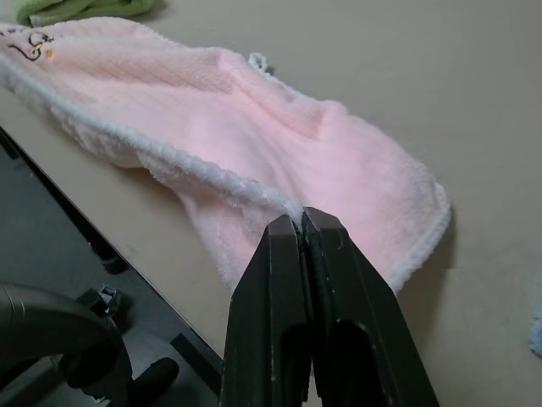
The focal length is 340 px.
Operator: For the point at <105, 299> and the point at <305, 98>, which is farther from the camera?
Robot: The point at <105, 299>
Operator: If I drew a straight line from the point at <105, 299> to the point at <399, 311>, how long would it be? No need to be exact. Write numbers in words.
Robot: Thirty-eight inches
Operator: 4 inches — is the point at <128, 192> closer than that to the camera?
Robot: Nope
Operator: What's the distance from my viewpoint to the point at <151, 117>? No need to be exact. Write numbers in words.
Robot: Nine inches
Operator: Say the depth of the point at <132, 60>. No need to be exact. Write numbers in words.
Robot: Ten inches
